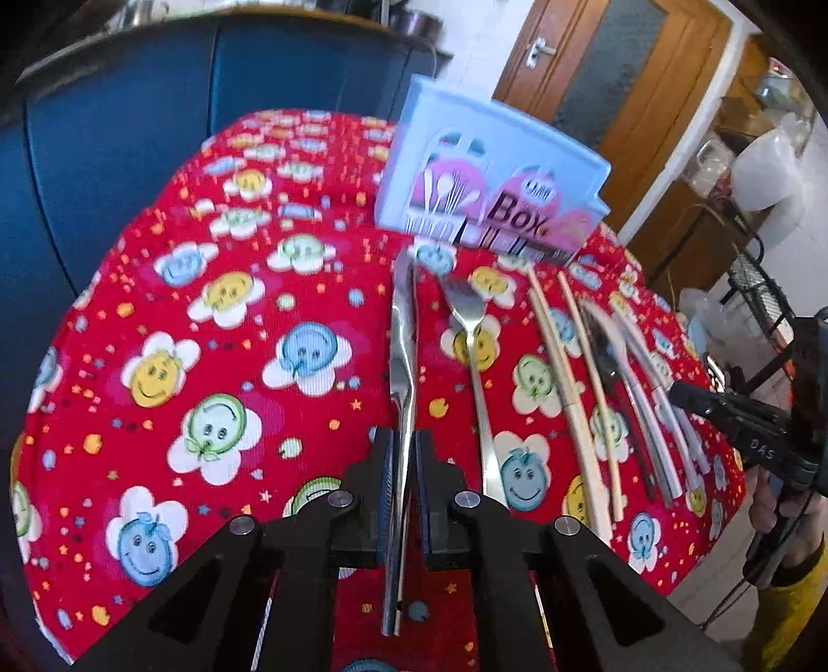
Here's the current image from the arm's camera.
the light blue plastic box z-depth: 6.8 inches.
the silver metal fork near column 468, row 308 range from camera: 6.8 inches.
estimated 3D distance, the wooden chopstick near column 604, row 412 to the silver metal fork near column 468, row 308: 4.0 inches.
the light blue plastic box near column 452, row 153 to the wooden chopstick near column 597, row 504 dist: 8.5 inches.
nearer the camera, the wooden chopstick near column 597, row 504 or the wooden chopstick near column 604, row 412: The wooden chopstick near column 597, row 504.
